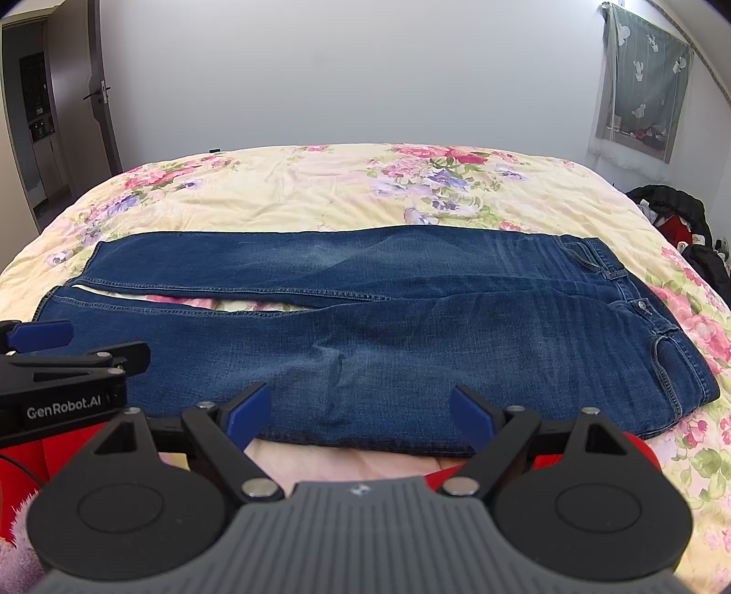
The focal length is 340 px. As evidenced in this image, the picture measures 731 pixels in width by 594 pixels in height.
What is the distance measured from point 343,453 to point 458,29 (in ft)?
6.907

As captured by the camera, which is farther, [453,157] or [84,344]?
[453,157]

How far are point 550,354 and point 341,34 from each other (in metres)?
1.993

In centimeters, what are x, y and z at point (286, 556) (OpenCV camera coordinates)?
(-1.1, 3.6, 3.9)

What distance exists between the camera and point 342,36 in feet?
4.882

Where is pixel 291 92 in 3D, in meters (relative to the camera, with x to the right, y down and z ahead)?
(-0.427, -1.280, 1.726)

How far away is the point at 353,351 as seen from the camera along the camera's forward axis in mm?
365

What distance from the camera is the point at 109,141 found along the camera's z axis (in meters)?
1.622

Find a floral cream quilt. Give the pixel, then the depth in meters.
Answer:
(297, 192), 0.697 meters

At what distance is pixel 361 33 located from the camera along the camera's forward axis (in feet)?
4.828

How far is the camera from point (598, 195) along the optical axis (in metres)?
0.713

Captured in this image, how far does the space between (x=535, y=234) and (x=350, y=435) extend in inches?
19.03

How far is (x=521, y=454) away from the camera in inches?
2.75

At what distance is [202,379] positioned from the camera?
33.5 centimetres

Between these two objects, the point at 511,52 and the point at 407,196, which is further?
the point at 511,52

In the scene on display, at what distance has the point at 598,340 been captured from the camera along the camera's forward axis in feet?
1.115

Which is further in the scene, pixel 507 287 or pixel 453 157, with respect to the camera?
pixel 453 157

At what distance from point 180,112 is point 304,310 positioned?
7.351 feet

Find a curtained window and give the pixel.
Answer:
(644,87)
